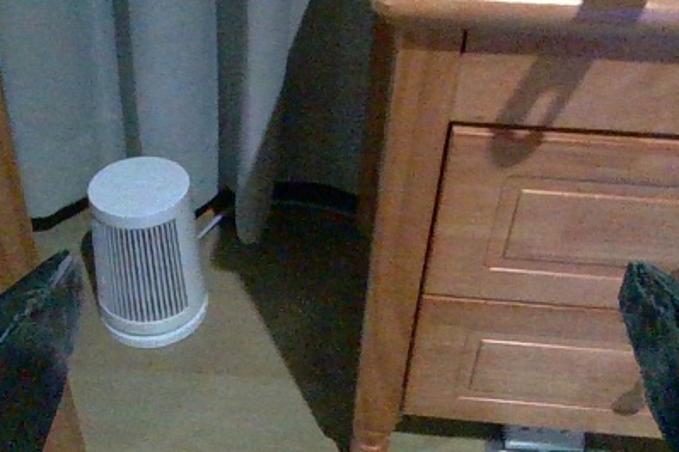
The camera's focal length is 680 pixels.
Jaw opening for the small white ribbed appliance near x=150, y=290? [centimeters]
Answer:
11 cm
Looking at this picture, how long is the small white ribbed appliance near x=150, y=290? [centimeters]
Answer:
22 cm
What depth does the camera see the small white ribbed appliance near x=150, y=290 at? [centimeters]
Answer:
77 cm
